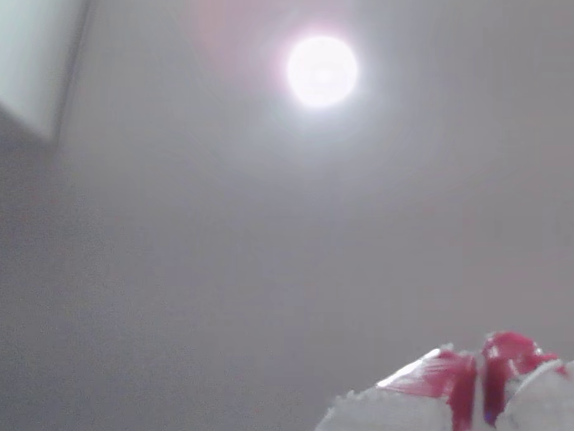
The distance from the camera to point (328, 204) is 502 millimeters.
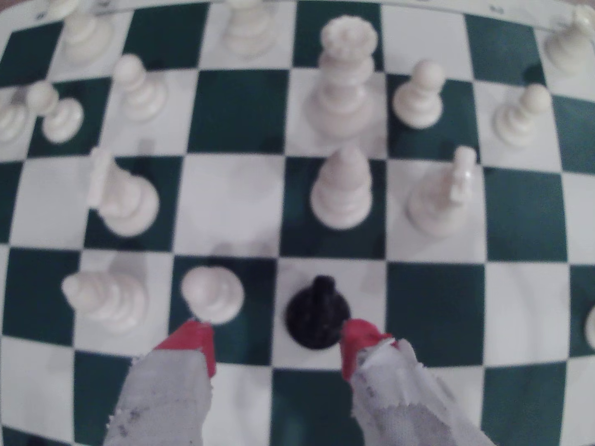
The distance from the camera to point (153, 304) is 172 millimeters.
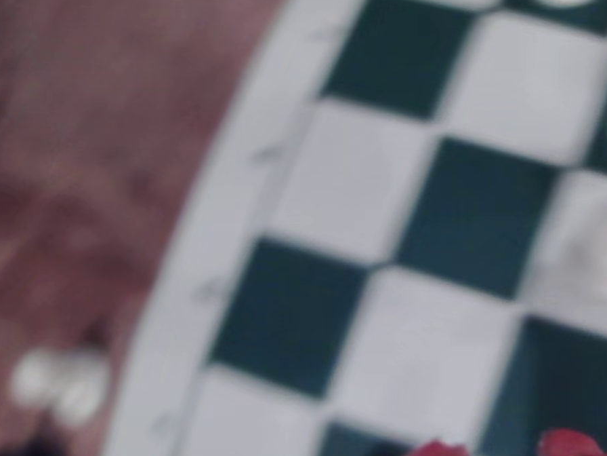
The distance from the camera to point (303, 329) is 214 millimeters.
